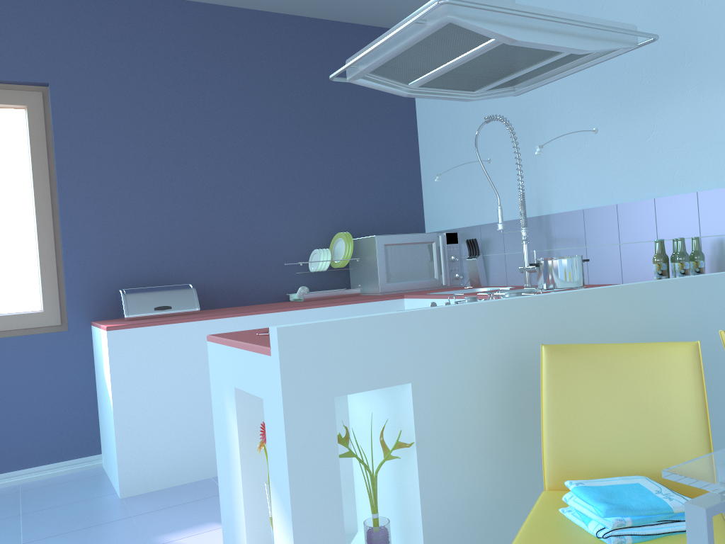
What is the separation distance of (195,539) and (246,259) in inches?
69.1

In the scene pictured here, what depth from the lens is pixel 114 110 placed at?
10.9ft

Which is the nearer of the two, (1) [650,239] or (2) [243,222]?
(1) [650,239]

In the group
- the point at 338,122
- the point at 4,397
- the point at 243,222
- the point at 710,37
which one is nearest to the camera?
the point at 710,37

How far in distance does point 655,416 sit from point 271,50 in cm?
315

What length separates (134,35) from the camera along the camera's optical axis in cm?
340

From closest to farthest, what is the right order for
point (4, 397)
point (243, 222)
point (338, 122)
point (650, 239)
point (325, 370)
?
1. point (325, 370)
2. point (650, 239)
3. point (4, 397)
4. point (243, 222)
5. point (338, 122)

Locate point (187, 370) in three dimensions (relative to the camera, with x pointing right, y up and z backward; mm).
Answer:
(-802, -454, -2885)

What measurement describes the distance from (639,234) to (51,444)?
3.00 meters

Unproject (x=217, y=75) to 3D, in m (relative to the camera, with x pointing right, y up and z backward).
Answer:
(-0.83, 1.13, -3.61)

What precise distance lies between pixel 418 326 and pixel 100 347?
1940 millimetres

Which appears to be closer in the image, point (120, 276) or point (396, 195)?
point (120, 276)

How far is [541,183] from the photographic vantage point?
333 cm

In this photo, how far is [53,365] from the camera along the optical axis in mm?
3155

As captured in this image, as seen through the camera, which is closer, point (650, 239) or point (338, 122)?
point (650, 239)

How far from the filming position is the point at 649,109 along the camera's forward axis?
2746 millimetres

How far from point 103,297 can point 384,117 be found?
208 centimetres

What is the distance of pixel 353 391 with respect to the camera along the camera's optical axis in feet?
4.91

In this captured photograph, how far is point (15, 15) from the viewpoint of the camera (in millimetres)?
3124

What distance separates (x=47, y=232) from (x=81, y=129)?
560 mm

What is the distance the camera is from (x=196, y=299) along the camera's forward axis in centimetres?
321

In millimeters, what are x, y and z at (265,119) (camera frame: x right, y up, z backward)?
(-577, 911, -3748)

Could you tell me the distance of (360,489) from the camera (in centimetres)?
186
